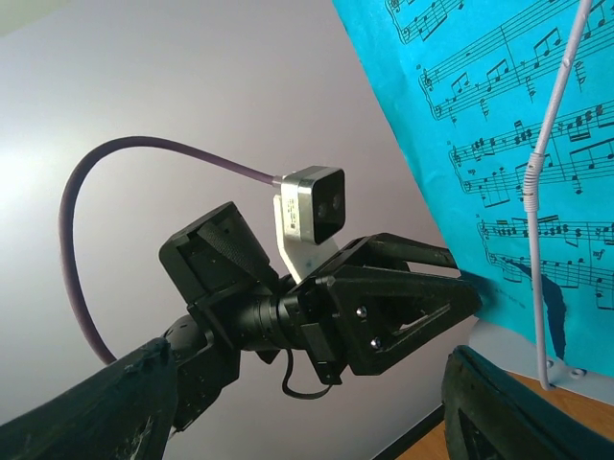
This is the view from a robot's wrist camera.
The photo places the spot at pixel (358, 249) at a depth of 25.5 cm.
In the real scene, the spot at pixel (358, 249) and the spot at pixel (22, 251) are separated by 58.4 cm, point to point.
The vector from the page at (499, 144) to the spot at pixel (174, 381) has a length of 14.4 cm.
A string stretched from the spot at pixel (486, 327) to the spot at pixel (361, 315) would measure 7.3 cm.
